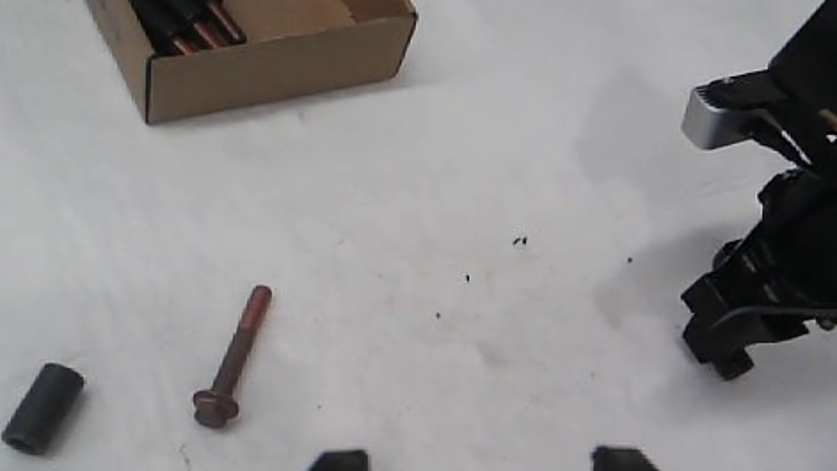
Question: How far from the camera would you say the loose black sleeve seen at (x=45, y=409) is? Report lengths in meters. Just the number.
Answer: 0.353

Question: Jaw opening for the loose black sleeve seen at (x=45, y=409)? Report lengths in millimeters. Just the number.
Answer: 19

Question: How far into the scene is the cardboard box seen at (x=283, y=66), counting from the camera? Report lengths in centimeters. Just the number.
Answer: 47.0

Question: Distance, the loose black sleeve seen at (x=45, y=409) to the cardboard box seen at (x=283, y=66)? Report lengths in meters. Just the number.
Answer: 0.214

